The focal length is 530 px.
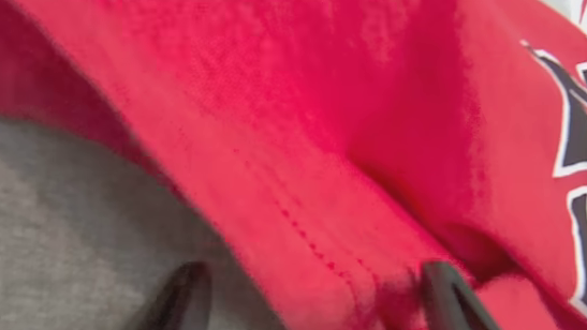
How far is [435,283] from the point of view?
93mm

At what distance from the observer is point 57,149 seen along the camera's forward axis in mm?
95

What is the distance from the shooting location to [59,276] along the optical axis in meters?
0.09

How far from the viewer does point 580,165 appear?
14.9cm

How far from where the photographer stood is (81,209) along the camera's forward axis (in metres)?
0.10

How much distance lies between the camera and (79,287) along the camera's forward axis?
0.303 feet

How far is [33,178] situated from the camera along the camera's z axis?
0.09 metres

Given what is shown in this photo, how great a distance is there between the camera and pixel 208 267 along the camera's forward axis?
0.348 feet
